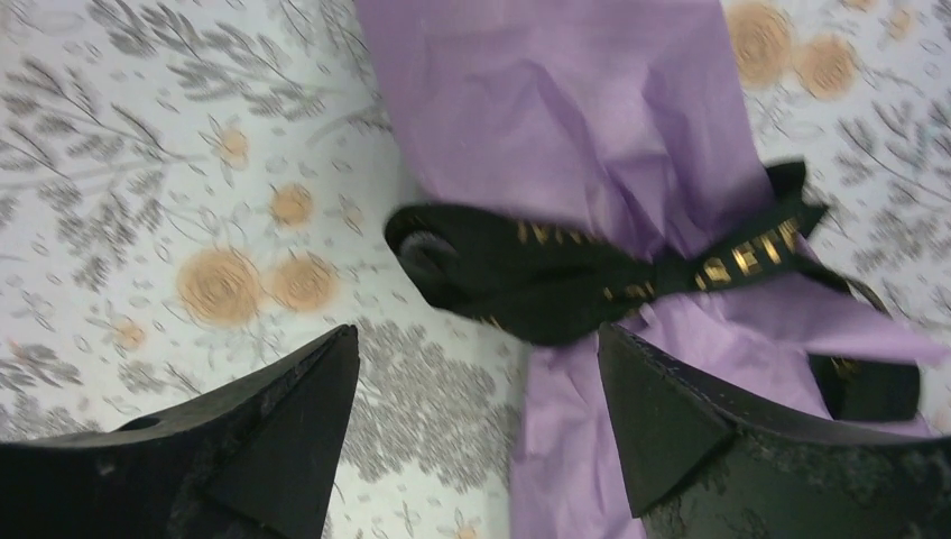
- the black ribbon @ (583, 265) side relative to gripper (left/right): Right
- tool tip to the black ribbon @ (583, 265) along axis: 3.7 centimetres
